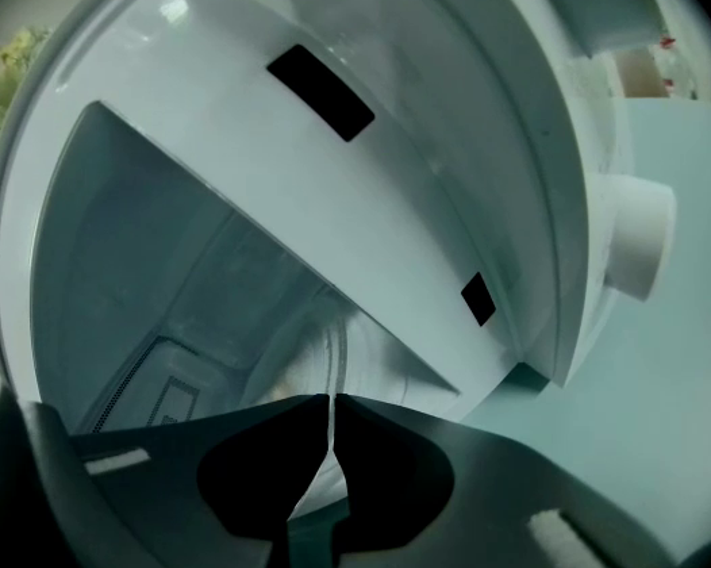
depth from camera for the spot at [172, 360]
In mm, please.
242
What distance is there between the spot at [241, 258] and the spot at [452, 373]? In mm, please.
304
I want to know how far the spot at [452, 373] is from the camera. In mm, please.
85
